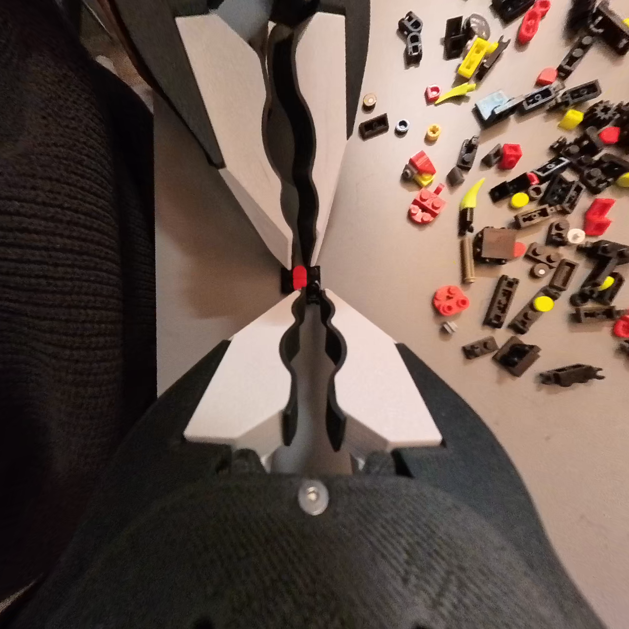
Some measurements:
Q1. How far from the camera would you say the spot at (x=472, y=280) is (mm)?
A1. 145 millimetres

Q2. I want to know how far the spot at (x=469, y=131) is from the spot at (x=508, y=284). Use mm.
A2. 92 millimetres

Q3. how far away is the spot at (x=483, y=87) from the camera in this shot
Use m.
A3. 0.154 metres

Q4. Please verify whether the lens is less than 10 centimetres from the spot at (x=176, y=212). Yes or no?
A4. No

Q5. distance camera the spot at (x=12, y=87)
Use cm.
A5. 12.6 centimetres

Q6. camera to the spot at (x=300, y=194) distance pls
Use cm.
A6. 13.7 centimetres

